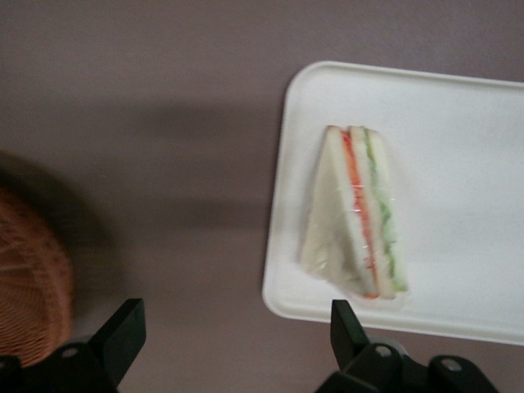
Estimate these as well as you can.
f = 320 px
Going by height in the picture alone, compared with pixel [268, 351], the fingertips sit higher.
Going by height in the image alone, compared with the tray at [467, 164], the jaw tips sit lower.
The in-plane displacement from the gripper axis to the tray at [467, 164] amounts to 8.1 inches right and 2.5 inches up.
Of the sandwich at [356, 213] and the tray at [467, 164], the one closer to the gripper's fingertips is the sandwich.
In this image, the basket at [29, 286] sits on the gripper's left.
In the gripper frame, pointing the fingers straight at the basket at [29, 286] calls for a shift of 10.0 inches left and 3.1 inches down.
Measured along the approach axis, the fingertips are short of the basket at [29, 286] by 7.4 inches.
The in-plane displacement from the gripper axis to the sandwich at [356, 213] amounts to 3.4 inches right and 1.1 inches up.
